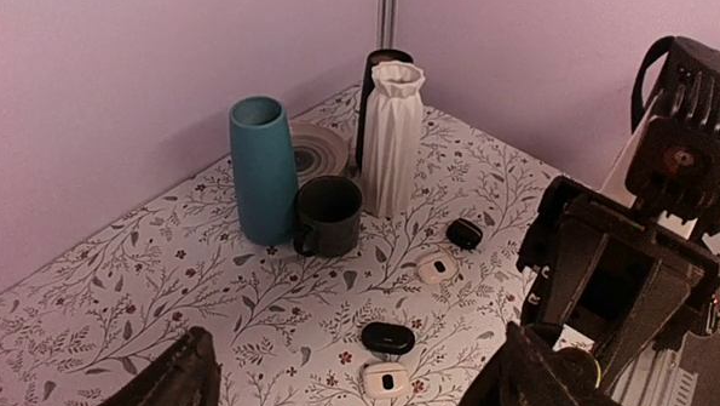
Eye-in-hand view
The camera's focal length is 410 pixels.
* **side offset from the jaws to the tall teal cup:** 5 inches to the left
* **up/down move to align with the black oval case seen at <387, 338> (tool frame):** 13 inches down
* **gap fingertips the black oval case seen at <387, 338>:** 16 inches
